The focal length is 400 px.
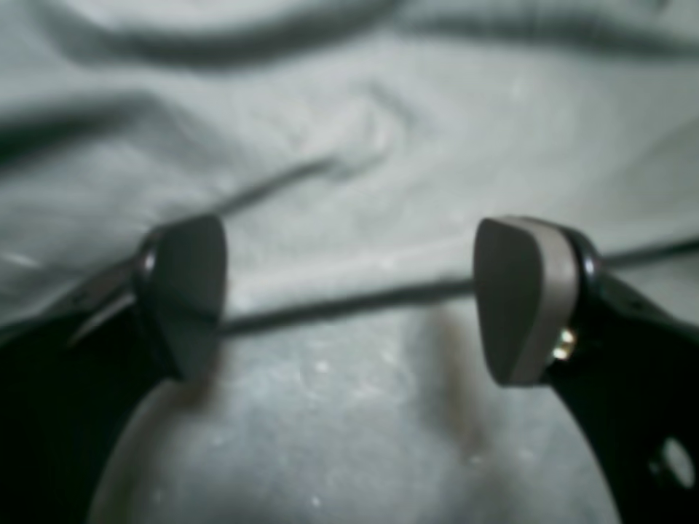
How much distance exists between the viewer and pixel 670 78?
20.3cm

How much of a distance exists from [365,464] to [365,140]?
0.402 feet

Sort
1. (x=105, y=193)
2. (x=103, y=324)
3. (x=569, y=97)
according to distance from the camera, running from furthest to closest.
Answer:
(x=569, y=97) → (x=105, y=193) → (x=103, y=324)

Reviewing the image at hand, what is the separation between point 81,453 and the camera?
0.07m

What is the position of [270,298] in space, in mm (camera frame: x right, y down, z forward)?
(-28, 13, 141)

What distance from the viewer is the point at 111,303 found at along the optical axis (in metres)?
0.07

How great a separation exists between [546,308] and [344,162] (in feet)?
0.33

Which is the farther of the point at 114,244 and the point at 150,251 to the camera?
the point at 114,244

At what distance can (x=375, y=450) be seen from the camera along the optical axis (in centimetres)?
14.5

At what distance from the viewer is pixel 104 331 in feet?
0.23

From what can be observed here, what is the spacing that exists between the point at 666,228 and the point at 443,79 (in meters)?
0.13

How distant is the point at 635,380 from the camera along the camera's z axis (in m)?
0.06

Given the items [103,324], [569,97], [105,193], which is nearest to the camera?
[103,324]

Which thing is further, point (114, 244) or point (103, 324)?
point (114, 244)

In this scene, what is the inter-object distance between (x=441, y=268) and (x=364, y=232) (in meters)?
0.03

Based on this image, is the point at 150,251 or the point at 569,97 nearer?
the point at 150,251

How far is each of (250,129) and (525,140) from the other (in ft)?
0.39

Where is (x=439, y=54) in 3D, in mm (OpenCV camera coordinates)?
(38, -89, 169)

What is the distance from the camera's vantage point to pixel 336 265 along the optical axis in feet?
0.48

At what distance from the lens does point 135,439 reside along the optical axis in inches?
5.09

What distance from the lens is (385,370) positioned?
5.84 inches

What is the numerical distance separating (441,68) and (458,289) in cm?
9.4

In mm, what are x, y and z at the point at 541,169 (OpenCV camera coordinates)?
(86, -41, 176)
